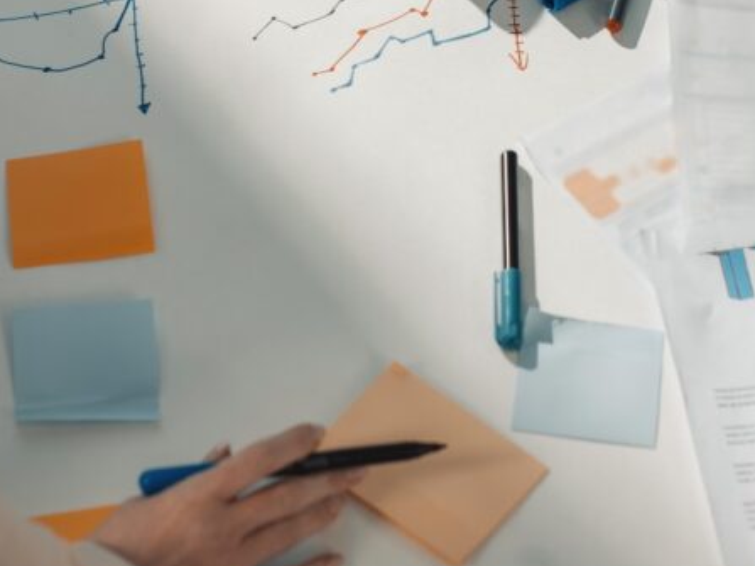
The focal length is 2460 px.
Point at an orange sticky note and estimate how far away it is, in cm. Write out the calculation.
Position in the image: (441, 477)
Opposite edges: (358, 399), (502, 522)
Apparent size = sqrt((502 - 358)^2 + (522 - 399)^2) = 189 px
Physical size: about 9.0 cm
Depth = focal length * physical size / apparent size = 2460 * 9.0 / 189 = 117.1 cm
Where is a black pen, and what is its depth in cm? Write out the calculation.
Position in the image: (303, 463)
Opposite edges: (141, 480), (441, 446)
Apparent size = sqrt((441 - 141)^2 + (480 - 446)^2) = 302 px
Physical size: about 14.2 cm
Depth = focal length * physical size / apparent size = 2460 * 14.2 / 302 = 115.7 cm
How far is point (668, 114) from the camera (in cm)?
128.7
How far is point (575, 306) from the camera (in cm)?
122.1
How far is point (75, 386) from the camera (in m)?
1.193
